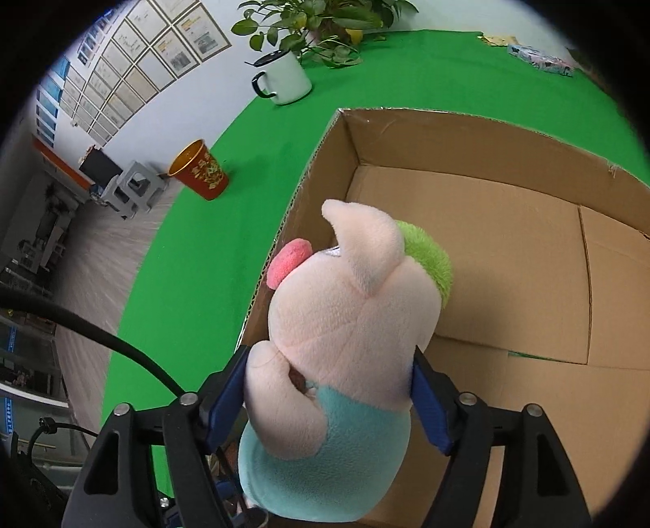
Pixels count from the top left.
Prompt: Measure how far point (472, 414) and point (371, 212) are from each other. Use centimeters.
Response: From point (472, 414) to point (371, 212) it is 9.4cm.

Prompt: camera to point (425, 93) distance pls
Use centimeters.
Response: From the viewpoint of this photo, point (425, 93) is 29.1cm away.

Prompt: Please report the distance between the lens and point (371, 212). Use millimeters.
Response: The distance between the lens and point (371, 212) is 112mm.

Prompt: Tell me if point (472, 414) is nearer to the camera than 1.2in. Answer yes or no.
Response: no

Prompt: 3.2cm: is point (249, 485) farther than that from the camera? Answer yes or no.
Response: yes

